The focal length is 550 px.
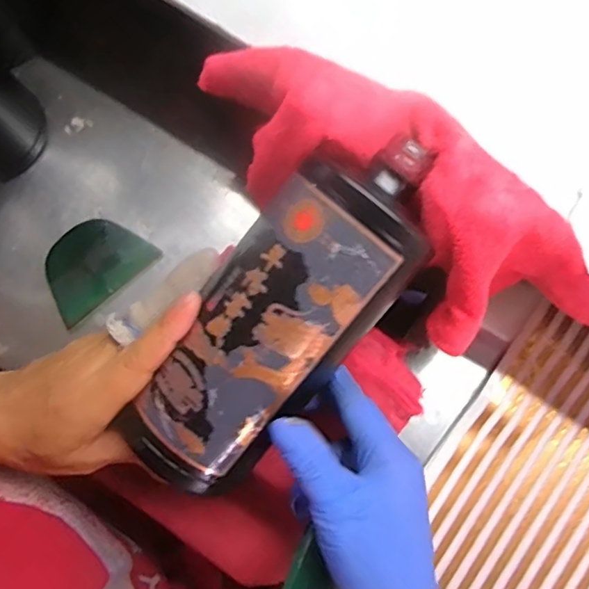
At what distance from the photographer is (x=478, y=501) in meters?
0.368

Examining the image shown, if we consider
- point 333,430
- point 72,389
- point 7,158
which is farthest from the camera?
point 7,158

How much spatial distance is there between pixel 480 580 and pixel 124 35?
486mm

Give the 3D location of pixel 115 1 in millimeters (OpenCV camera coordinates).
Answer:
(-140, -229, 433)

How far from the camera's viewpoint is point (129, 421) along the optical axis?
0.287 meters

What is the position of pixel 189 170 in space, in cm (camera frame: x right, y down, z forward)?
(-7.8, -9.2, 41.2)

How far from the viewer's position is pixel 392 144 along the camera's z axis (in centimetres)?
26.7

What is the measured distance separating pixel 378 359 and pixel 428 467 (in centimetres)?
9.1

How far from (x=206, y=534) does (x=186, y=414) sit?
0.351 feet

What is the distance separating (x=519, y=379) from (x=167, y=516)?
245 millimetres

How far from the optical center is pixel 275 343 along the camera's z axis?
0.249 m

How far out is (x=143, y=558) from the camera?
0.385m

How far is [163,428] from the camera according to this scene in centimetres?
26.3

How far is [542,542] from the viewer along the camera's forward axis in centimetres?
36.1

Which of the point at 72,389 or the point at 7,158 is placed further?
the point at 7,158

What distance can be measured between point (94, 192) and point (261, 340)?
23.2 cm

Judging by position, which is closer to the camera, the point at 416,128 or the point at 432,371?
the point at 416,128

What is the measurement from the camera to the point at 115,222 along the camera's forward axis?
0.401 m

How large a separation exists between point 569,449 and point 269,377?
0.239m

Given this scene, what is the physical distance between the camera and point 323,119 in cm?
26.2

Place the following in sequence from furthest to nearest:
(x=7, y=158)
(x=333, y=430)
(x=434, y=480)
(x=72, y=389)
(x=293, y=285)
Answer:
(x=7, y=158)
(x=434, y=480)
(x=333, y=430)
(x=72, y=389)
(x=293, y=285)

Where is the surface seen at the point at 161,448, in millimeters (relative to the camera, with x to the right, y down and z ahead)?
(-64, 74, 265)

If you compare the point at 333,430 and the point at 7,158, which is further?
the point at 7,158
